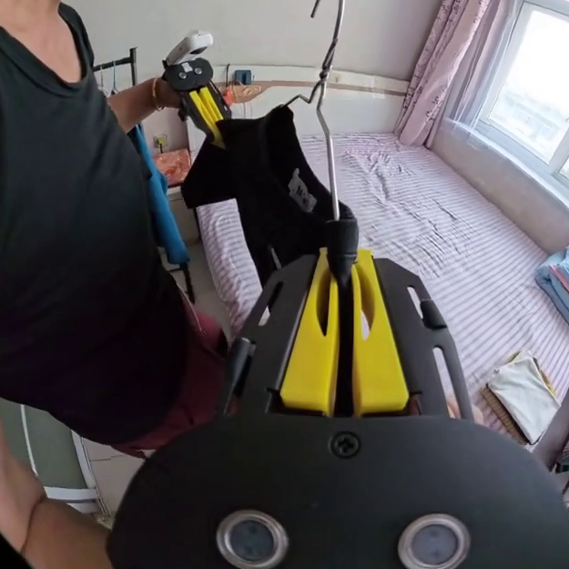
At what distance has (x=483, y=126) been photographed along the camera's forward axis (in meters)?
1.648

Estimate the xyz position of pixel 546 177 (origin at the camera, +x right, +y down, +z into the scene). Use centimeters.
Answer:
(222.0, -86.2, 127.0)

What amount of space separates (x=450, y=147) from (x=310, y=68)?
158.5cm

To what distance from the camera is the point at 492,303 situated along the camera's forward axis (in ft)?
3.814

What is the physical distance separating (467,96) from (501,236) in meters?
1.460

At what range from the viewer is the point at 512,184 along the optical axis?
4.938 ft

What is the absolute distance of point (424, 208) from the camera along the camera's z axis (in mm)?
1611

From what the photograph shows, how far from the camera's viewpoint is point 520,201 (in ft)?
4.877

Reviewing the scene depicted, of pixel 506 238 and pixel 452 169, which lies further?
pixel 452 169

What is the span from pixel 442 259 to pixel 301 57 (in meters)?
1.877

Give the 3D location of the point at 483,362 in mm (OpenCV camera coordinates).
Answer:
(949, 432, 983)

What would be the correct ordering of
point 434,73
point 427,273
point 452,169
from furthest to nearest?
1. point 452,169
2. point 434,73
3. point 427,273

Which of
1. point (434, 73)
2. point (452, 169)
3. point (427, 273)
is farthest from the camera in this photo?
point (452, 169)

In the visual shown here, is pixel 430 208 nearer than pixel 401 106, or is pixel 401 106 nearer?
pixel 430 208

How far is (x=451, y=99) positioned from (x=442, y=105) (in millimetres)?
107

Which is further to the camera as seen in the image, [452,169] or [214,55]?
[452,169]

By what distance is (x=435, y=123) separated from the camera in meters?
1.922

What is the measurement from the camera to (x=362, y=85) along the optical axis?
1764 millimetres

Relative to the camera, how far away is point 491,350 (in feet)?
3.325

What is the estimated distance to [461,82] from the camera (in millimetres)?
1495

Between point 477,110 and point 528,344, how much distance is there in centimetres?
224.6

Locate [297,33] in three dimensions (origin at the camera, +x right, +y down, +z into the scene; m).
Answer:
(-0.031, -1.857, 1.340)

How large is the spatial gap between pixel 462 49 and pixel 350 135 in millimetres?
1373
